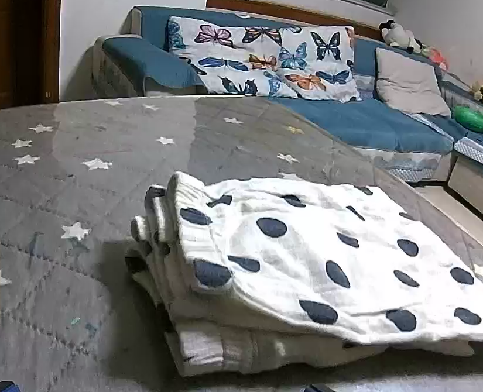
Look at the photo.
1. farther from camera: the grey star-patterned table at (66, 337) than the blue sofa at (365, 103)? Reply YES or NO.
NO.
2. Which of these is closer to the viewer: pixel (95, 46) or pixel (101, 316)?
Pixel (101, 316).
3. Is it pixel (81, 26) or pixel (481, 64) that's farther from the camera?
Pixel (481, 64).
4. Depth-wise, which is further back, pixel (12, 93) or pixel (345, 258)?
Pixel (12, 93).
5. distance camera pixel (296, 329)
0.21 m.
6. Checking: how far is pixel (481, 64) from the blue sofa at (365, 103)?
1.30 m.
